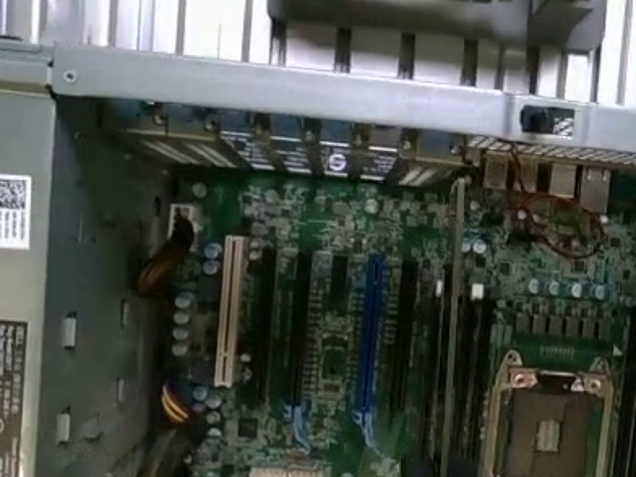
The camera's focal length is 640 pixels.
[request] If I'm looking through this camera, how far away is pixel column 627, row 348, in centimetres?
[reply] 37 cm, roughly.
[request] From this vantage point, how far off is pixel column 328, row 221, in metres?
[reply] It's 0.38 m away.
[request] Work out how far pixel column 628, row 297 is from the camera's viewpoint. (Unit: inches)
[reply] It's about 14 in away.
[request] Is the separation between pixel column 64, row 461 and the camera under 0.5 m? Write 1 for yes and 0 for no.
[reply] 1
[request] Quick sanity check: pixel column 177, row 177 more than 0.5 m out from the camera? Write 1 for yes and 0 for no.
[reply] 0
